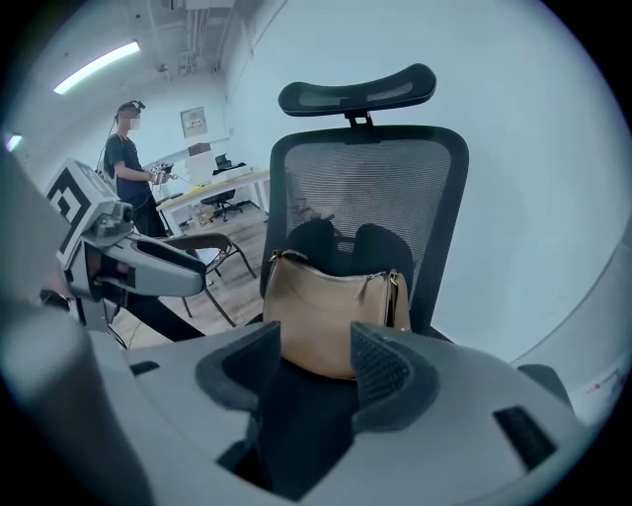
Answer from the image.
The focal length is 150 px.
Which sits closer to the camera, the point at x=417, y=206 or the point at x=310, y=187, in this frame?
The point at x=417, y=206.
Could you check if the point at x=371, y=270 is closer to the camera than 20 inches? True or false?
True.
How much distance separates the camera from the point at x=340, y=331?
About 10.4 inches.
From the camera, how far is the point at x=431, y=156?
About 10.3 inches.
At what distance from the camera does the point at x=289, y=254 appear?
About 12.7 inches.
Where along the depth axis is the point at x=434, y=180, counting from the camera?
About 10.3 inches.
